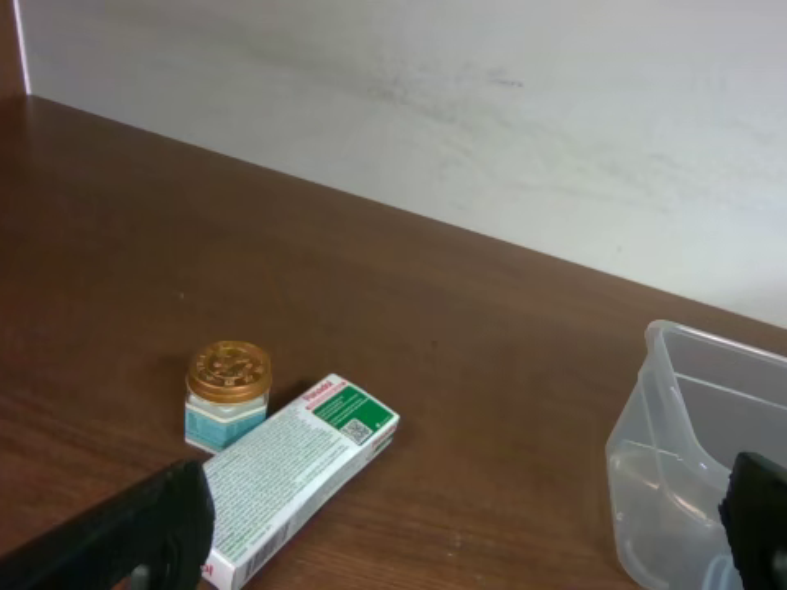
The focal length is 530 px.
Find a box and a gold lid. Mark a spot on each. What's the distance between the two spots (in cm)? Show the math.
Box: at (277, 474), depth ≈ 24.8 cm
Gold lid: at (230, 369), depth ≈ 26.6 cm
Gap across the image ≈ 5.6 cm
Depth gap = 26.6 - 24.8 = 1.8 cm
Total distance = √(gap across the image² + depth gap²) = √(5.6² + 1.8²) = 5.9 cm
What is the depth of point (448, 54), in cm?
55.6
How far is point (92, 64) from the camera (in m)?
0.60
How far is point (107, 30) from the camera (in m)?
0.58
